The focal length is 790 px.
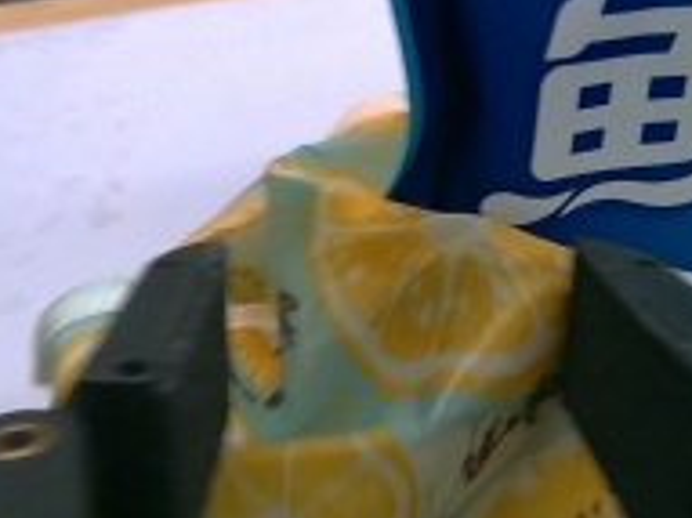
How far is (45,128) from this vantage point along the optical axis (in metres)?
0.368

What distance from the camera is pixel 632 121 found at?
0.430 feet

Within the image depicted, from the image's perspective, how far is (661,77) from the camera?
12.8 centimetres

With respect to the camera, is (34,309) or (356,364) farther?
(34,309)

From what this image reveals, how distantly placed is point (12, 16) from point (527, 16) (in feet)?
1.470

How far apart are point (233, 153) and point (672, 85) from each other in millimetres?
254

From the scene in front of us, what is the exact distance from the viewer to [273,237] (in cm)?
11.4

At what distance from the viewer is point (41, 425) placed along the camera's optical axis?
0.067 m

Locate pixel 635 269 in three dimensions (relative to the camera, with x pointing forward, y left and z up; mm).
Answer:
(93, -34, -1)

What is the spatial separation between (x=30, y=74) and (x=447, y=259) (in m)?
0.364

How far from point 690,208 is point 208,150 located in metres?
0.254

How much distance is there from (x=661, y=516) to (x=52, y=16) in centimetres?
48.6

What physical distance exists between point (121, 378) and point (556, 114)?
0.274 feet

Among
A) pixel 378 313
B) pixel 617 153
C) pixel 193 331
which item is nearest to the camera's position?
pixel 193 331

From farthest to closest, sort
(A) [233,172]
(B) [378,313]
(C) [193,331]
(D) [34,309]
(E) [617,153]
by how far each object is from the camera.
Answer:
(A) [233,172] → (D) [34,309] → (E) [617,153] → (B) [378,313] → (C) [193,331]

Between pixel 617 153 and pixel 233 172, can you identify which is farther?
pixel 233 172

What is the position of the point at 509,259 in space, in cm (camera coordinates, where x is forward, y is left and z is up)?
(9.8, -2.0, 0.0)

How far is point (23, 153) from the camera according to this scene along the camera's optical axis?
0.353 meters

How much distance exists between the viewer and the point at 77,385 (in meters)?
0.071

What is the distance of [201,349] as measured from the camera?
0.083 metres

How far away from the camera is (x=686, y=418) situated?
0.074 m

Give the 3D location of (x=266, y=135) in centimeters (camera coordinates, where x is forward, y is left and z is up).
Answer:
(37.2, 3.8, 5.8)

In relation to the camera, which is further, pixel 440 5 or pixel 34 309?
pixel 34 309
